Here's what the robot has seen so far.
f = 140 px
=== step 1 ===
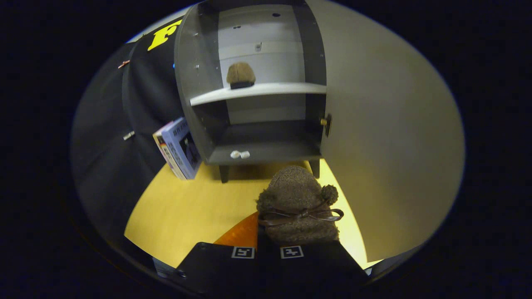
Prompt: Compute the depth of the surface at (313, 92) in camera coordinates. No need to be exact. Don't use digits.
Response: twenty-nine centimetres

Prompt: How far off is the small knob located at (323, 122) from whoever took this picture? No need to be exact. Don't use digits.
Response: thirty-two centimetres

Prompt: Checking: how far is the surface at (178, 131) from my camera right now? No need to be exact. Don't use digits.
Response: forty-two centimetres

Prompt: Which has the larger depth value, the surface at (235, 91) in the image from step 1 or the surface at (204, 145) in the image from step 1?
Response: the surface at (204, 145) in the image from step 1

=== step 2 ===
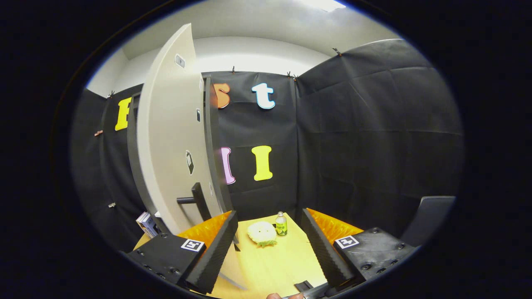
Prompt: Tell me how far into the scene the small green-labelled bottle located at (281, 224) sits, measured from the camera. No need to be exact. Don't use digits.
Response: sixty-four centimetres

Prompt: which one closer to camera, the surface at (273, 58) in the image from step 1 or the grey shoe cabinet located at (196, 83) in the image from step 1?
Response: the grey shoe cabinet located at (196, 83) in the image from step 1

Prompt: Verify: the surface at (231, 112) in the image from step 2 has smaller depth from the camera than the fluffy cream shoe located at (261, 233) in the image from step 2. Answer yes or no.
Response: no

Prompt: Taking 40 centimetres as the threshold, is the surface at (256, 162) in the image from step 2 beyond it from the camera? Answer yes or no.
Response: yes

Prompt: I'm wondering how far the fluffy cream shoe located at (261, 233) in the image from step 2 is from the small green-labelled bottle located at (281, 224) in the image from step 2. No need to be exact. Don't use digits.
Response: twelve centimetres

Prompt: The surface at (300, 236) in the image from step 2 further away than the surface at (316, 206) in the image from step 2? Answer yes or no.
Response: no

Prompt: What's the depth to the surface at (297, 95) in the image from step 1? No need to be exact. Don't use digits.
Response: fifty-four centimetres

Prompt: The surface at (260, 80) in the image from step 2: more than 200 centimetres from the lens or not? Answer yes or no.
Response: no

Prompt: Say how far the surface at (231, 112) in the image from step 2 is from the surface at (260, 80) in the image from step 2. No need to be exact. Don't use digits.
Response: forty-four centimetres

